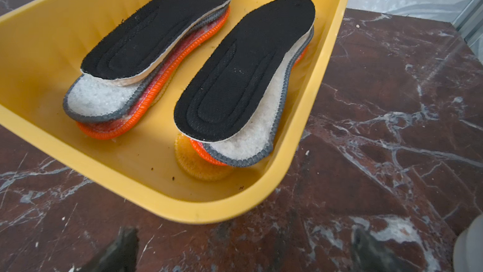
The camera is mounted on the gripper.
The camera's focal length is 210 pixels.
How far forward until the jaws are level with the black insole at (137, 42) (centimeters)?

Roughly 15.8 cm

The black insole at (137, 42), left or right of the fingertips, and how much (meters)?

Left: 0.107 m

